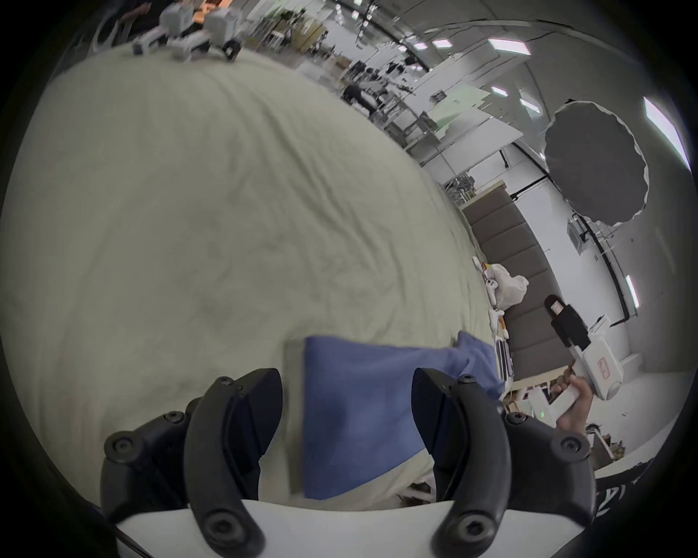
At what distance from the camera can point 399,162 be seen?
0.663 m

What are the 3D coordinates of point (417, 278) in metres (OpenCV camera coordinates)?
(0.112, -0.001, 0.331)

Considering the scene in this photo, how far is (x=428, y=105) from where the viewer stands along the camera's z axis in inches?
146.40

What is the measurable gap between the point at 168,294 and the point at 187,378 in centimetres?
5.4

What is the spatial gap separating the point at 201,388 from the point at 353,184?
0.337 metres

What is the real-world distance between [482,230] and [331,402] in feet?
4.272

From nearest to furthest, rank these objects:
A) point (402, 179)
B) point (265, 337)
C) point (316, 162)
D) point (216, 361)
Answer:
point (216, 361) → point (265, 337) → point (316, 162) → point (402, 179)

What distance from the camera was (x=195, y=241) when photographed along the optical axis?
0.123 metres

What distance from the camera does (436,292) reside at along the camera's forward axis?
14.39 inches

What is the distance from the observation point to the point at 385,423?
0.163m

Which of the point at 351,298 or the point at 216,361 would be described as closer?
the point at 216,361

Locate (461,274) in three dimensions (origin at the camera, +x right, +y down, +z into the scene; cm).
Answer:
(33.7, -1.7, 56.1)

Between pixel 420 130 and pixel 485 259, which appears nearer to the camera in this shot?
pixel 485 259

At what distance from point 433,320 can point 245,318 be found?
280mm

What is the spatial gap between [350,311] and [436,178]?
321.4 cm

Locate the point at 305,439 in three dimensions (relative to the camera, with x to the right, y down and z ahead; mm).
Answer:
(-31, 115, 117)

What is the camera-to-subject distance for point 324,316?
177 mm

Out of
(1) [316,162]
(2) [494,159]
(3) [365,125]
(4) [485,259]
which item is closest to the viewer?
(1) [316,162]

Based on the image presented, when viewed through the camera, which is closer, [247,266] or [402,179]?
[247,266]

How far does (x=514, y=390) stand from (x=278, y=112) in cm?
126.7

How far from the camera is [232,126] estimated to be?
7.58 inches

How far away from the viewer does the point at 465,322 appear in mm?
425

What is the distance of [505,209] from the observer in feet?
3.174
